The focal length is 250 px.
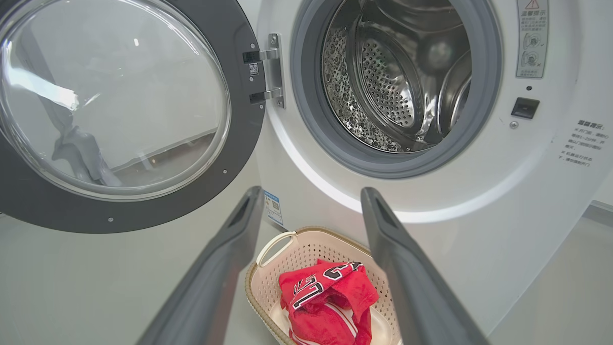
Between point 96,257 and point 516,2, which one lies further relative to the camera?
point 96,257

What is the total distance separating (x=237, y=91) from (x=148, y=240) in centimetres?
56.9

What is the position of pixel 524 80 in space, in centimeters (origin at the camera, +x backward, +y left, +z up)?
(-25.7, -22.8, 9.7)

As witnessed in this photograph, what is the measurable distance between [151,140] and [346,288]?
373mm

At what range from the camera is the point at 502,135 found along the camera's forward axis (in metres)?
0.293

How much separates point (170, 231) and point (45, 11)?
2.084ft

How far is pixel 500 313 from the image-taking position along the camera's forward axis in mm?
383

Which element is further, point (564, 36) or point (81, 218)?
point (81, 218)

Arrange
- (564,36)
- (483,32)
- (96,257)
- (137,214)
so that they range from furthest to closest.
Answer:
(96,257), (137,214), (483,32), (564,36)

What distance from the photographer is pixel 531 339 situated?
477 mm

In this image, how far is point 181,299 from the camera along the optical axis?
5.7cm

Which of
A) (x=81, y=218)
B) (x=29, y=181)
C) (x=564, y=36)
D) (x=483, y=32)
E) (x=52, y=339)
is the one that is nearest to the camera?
(x=564, y=36)

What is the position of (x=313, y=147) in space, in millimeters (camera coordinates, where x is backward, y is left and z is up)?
(-507, -13, 51)

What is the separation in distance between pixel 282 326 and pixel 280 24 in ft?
1.783

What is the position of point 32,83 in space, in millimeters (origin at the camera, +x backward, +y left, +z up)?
(-247, 295, 96)

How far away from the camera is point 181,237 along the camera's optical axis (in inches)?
28.77

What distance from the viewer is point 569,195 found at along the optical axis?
0.261m

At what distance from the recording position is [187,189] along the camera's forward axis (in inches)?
17.15

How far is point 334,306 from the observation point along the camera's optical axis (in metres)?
0.451

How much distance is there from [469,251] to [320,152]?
0.296 metres

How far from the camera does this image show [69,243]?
28.30 inches

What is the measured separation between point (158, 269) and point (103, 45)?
1.834 ft
